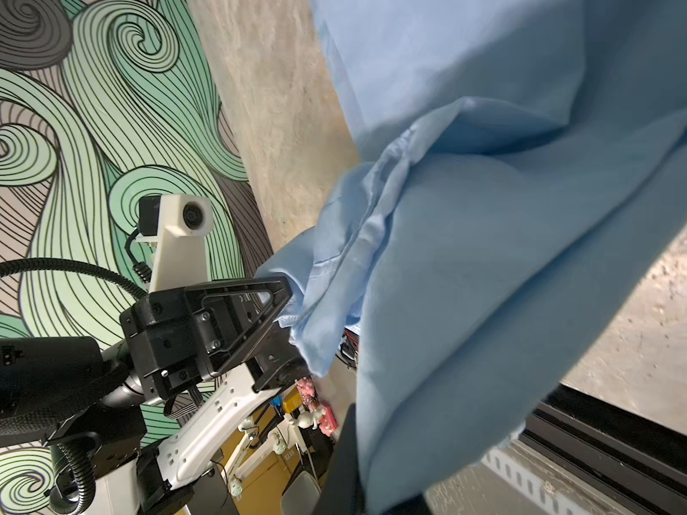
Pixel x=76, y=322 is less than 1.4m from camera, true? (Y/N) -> Y
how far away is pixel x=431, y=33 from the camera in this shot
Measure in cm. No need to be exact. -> 17cm
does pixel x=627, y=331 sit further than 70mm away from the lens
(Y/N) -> Y
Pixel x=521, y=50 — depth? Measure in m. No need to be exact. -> 0.13m
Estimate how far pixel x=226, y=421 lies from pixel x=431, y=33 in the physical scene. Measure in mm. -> 484mm
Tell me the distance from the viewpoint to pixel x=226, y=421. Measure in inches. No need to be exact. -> 17in
